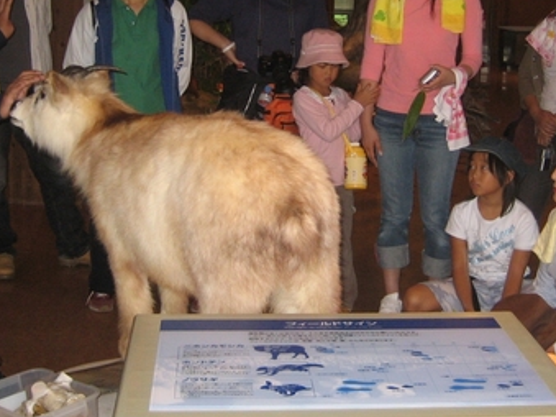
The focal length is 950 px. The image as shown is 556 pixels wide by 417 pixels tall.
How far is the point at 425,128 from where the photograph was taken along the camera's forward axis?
470 centimetres

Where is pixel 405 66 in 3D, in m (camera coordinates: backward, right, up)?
(-4.72, 0.64, 0.71)

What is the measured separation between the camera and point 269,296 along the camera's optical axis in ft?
10.1

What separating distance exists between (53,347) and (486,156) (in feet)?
7.74

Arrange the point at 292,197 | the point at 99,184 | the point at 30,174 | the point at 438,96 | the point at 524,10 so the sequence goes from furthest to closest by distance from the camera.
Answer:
the point at 524,10, the point at 30,174, the point at 438,96, the point at 99,184, the point at 292,197

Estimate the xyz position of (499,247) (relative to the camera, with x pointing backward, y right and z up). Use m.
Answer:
(-4.45, 1.05, -0.18)

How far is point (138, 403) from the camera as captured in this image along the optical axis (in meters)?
1.75

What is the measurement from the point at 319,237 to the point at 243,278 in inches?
10.6

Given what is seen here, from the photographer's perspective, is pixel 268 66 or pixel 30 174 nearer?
pixel 268 66

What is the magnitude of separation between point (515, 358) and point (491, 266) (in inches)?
101

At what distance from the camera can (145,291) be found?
12.2 feet

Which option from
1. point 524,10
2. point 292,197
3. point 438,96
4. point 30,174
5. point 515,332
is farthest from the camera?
point 524,10

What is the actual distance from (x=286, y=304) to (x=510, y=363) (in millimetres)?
1225

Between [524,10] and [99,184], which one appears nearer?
[99,184]

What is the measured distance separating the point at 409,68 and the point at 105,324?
213cm

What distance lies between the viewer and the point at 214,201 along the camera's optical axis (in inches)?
119

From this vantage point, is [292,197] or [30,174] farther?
[30,174]

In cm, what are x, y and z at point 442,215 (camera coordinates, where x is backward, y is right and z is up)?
(-483, 84, -4)

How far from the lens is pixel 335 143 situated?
4765 mm

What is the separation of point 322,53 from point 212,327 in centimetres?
266

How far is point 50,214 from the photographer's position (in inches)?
237

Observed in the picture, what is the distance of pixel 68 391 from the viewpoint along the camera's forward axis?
11.5 feet

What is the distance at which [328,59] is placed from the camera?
4.59m
